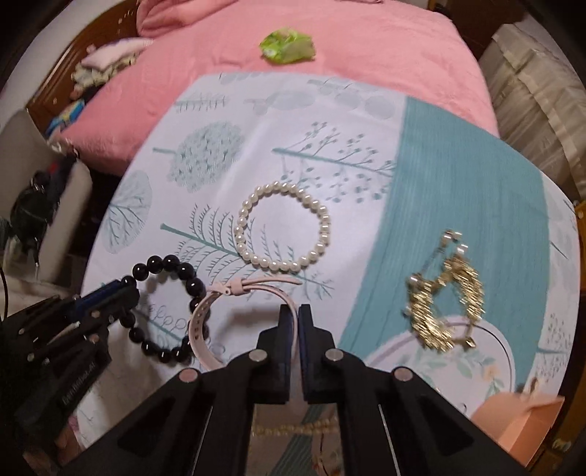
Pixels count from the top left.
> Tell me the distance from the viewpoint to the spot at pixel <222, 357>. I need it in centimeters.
15.3 cm.
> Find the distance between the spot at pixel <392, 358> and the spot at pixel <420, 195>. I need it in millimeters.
132 mm.
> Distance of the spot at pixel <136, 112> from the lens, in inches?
17.9 in.
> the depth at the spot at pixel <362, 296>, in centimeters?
15.2 cm.
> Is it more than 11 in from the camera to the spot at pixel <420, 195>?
No.
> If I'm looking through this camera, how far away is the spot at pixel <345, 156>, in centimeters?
18.0 cm.
